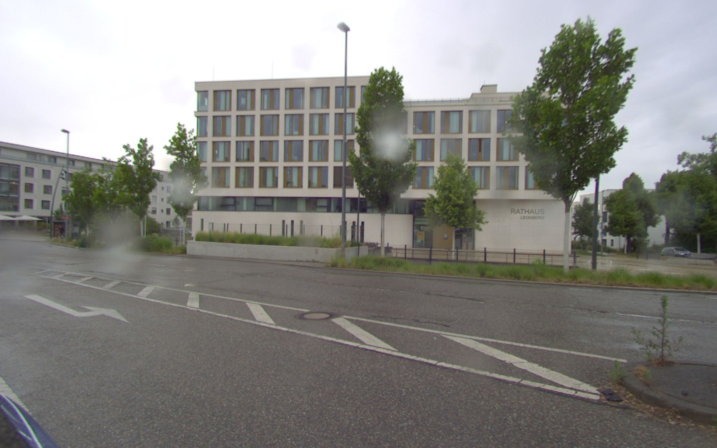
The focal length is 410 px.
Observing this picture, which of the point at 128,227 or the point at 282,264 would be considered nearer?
the point at 282,264

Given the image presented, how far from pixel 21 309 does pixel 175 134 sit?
57.6ft

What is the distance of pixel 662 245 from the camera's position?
72.5 m

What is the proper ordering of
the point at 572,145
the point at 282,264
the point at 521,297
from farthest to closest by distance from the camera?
the point at 282,264
the point at 572,145
the point at 521,297

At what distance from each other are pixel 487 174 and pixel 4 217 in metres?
84.3

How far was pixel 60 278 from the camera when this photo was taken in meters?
13.0

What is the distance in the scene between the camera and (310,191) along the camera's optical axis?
168 ft

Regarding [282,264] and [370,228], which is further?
[370,228]

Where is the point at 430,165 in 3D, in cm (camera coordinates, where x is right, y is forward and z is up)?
(867, 4922, 690)

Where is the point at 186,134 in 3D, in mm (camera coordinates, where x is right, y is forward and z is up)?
(-10224, 23996, 5145)

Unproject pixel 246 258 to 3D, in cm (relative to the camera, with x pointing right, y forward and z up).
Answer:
(-547, 1969, -162)

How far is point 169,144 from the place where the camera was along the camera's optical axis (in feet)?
78.0

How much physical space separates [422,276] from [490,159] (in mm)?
38604

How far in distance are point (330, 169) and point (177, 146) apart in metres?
28.6

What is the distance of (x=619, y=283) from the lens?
11.2 metres

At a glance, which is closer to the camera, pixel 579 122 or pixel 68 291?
pixel 68 291

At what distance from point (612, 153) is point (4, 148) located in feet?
318

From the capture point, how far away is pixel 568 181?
13254mm

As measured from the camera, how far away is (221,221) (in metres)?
52.6

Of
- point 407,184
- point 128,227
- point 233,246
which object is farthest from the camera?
point 128,227

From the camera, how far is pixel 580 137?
12.5 m

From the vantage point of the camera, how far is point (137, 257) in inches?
893

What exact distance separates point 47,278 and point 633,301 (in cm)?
1653
